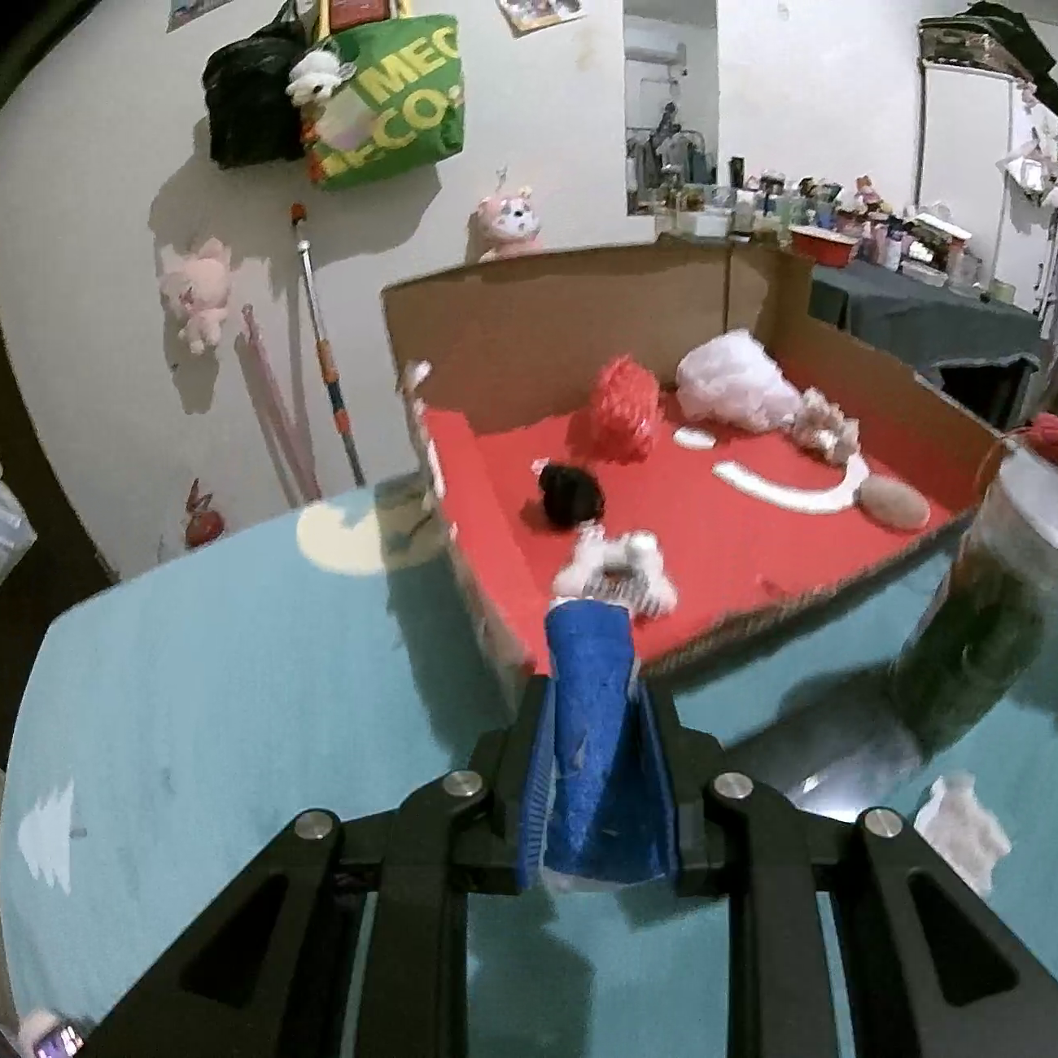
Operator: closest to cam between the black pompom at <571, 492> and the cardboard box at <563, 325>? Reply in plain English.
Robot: Depth-wise, of the black pompom at <571, 492> and the cardboard box at <563, 325>, the nearer is the black pompom.
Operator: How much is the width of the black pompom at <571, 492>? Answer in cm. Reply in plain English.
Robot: To fit around the black pompom at <571, 492>, the fingers should spread 3.6 cm.
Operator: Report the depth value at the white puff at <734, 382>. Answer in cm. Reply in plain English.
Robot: Measured from the camera, the white puff at <734, 382> is 34.3 cm away.
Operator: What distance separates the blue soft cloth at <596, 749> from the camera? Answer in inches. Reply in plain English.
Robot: In camera coordinates, the blue soft cloth at <596, 749> has a depth of 4.2 in.
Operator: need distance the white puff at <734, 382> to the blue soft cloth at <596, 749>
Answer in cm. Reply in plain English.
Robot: The direct distance between the white puff at <734, 382> and the blue soft cloth at <596, 749> works out to 31.2 cm.
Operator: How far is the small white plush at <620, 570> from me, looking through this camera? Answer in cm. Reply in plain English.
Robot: The range from the camera to the small white plush at <620, 570> is 24.9 cm.
